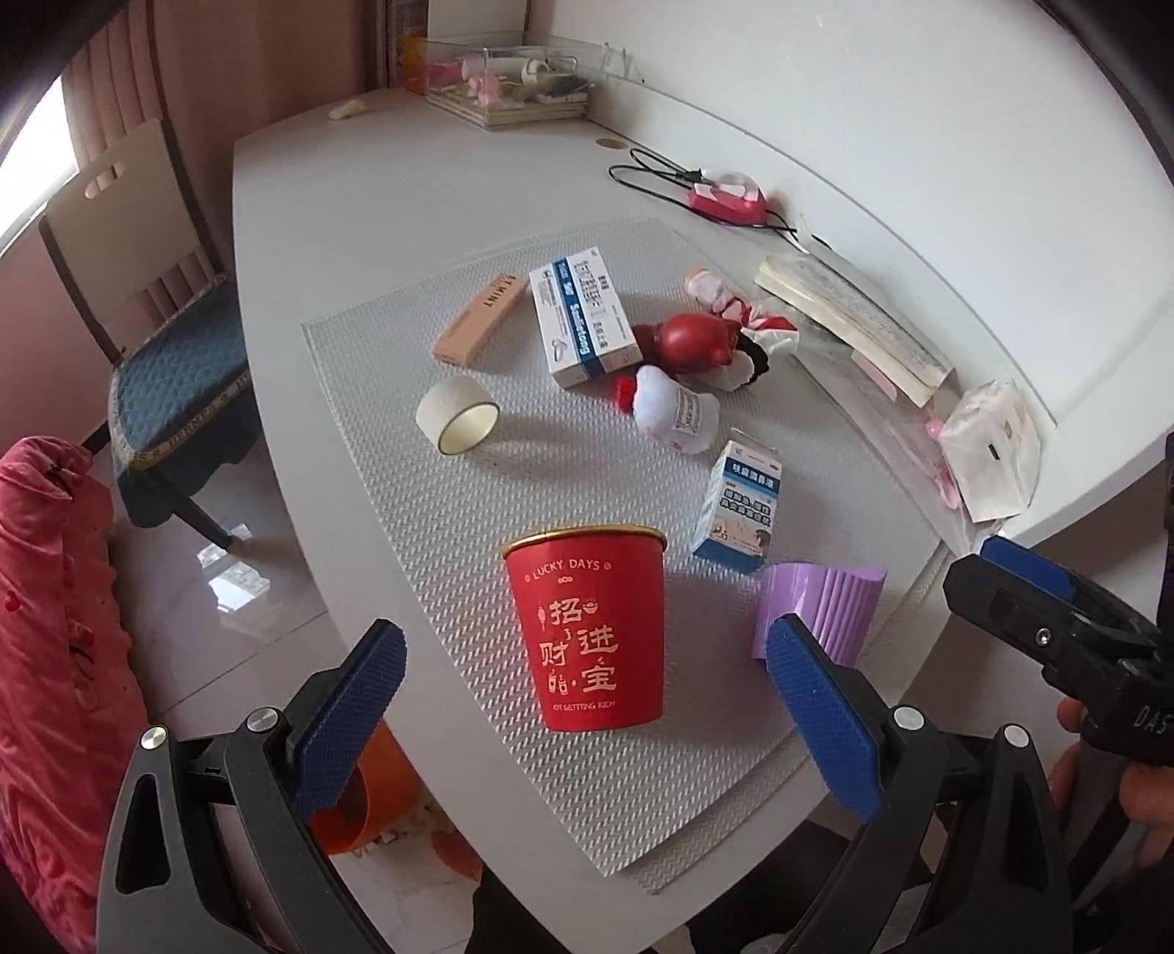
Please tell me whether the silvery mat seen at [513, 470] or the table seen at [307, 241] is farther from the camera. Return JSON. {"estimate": "table"}
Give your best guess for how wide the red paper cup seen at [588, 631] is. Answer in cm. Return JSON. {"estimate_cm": 5.9}
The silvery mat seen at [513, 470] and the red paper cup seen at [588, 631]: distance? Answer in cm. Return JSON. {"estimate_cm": 11.7}
